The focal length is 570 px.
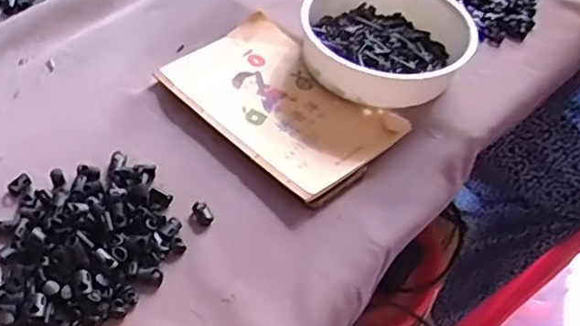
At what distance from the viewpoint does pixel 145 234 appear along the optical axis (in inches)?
17.02

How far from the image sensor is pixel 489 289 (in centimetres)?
92.0

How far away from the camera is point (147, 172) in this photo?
1.621ft

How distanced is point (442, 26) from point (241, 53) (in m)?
0.207

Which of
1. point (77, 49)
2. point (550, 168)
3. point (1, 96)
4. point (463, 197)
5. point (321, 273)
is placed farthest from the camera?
point (463, 197)

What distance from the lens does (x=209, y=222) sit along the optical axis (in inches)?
18.64

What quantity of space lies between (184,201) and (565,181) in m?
0.532

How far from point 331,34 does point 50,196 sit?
0.328 metres

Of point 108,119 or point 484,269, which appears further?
point 484,269

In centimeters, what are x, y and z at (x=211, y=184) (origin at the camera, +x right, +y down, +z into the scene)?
(-7.1, 2.0, 50.7)

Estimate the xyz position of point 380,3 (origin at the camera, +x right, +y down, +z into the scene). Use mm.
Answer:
(92, -169, 669)

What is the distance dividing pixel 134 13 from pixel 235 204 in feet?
0.885

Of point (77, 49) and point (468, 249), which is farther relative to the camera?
point (468, 249)

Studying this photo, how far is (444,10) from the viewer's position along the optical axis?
63.6 centimetres

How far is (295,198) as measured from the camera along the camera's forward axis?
1.633 feet

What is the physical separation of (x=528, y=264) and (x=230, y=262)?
559 millimetres

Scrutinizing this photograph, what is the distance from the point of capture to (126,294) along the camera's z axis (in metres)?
0.411

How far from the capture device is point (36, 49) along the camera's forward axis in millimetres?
581

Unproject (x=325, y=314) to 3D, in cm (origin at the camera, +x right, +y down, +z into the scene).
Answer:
(2.6, 11.7, 44.0)

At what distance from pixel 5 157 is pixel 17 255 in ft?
0.407

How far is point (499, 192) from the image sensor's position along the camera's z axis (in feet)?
2.825

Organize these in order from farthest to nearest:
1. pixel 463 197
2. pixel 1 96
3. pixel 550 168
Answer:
pixel 463 197 > pixel 550 168 > pixel 1 96

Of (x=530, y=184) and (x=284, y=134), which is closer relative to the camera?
(x=284, y=134)
